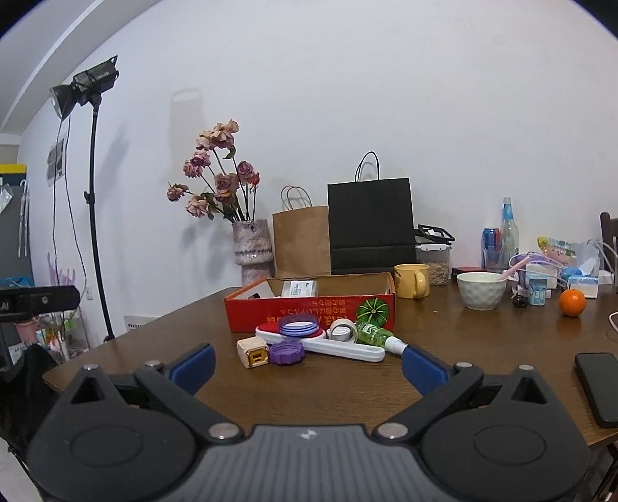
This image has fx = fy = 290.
If the camera were focused on the tape roll at (342, 321), would switching to the jar at (434, 255) mean focusing farther away?
Yes.
Does dragging the jar at (434, 255) rightward take it away from the middle of the image?
Yes.
Turning the image 90 degrees clockwise, in which half would the jar at (434, 255) land, bottom or top?
Bottom.
